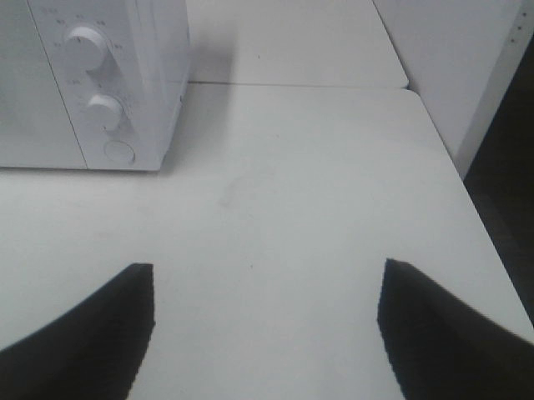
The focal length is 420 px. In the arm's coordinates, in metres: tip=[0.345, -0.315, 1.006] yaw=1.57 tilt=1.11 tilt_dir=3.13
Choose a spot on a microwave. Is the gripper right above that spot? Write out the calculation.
Microwave: at (92, 82)
Spot straight below the gripper: below the image
Offset right in the image ≈ -0.175 m
Offset up in the image ≈ 0.330 m
Image right, in the arm's axes = (cos(yaw), sin(yaw)) = (cos(1.57), sin(1.57)) = (0.001, 1.000)
Image up, in the arm's axes = (-sin(yaw), cos(yaw)) = (-1.000, 0.001)
Move = offset right * image right + offset up * image up = -0.175 * (0.001, 1.000) + 0.330 * (-1.000, 0.001) = (-0.330, -0.175) m
Goal = tip + move = (0.345, -0.315) + (-0.330, -0.175) = (0.015, -0.490) m
Length of the move = sqrt((-0.330)^2 + (-0.175)^2) = 0.374 m
Lined up (within 0.02 m)? 0.374 >= 0.02, so no
